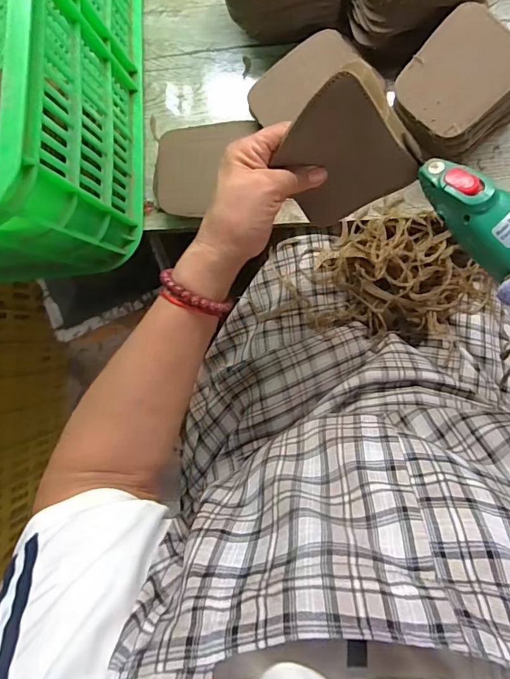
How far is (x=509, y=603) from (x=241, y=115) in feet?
1.568

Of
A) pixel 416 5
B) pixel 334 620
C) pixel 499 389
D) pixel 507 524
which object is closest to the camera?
pixel 334 620

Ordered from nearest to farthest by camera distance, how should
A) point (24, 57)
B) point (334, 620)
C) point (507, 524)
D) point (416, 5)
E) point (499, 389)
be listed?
point (334, 620) < point (507, 524) < point (24, 57) < point (416, 5) < point (499, 389)

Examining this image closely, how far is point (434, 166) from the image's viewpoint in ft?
0.812

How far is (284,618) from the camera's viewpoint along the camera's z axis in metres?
0.180

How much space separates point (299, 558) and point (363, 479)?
59 millimetres

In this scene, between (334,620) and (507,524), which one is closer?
(334,620)

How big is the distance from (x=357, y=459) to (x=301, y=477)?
35mm

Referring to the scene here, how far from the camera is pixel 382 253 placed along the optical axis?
0.408 metres

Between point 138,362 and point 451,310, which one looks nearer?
point 138,362

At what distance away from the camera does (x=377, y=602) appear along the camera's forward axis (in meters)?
0.182

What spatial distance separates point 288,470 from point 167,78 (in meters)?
0.452

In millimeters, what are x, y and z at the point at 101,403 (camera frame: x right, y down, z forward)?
(-105, 42, 332)

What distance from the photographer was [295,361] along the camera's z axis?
0.439 meters

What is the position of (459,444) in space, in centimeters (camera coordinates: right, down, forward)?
(14.5, 7.2, 29.6)

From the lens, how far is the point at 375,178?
302mm

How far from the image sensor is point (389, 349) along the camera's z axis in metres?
0.442

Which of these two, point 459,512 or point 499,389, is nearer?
point 459,512

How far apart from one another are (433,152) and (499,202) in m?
0.190

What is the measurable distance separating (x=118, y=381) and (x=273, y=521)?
0.506 ft

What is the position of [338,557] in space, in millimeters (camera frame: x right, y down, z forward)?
(39, 94, 201)

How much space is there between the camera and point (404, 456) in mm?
256

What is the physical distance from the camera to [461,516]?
216 mm
